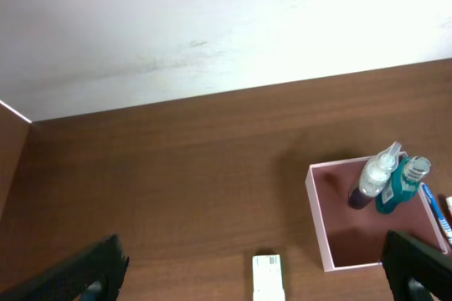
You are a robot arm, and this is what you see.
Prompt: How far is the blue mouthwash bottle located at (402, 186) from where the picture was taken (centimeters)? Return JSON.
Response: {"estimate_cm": 45.7}

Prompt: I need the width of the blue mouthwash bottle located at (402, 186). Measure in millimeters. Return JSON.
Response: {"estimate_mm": 45}

